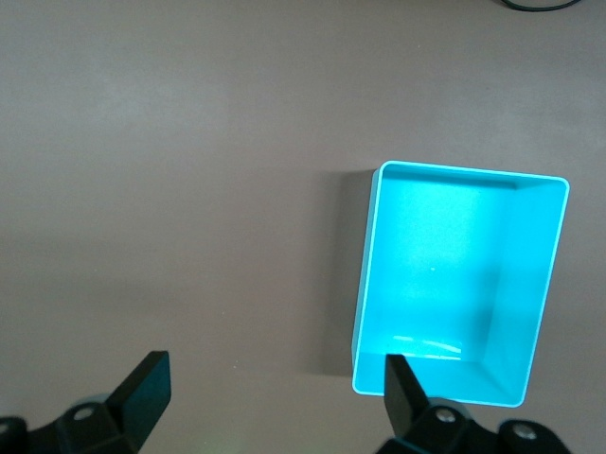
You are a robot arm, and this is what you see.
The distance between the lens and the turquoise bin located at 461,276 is 57.9 cm.
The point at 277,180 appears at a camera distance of 55.6 cm.
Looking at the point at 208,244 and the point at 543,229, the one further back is the point at 208,244.
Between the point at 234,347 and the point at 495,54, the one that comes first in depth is the point at 495,54.
